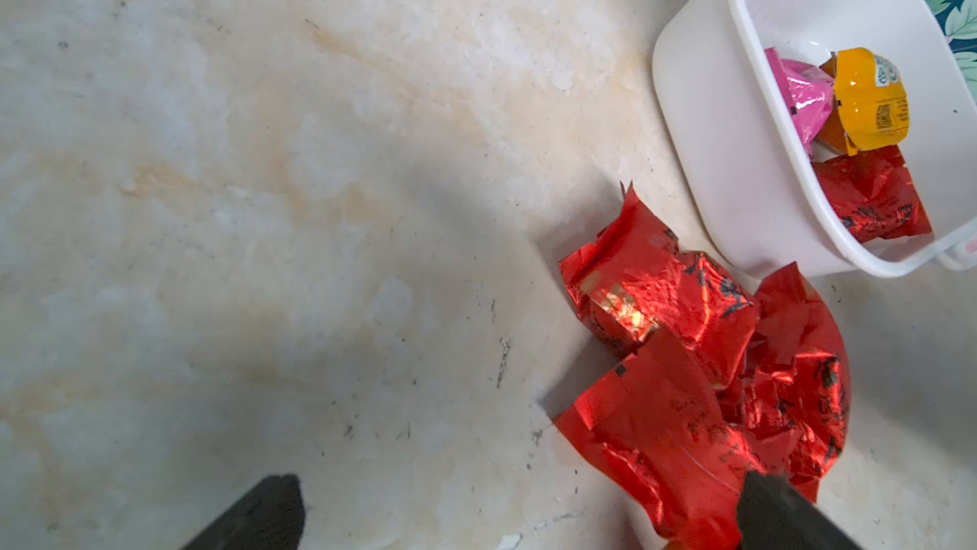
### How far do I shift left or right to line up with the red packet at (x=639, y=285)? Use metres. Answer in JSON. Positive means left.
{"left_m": -0.039}

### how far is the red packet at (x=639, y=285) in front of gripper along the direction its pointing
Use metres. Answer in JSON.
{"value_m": 0.085}

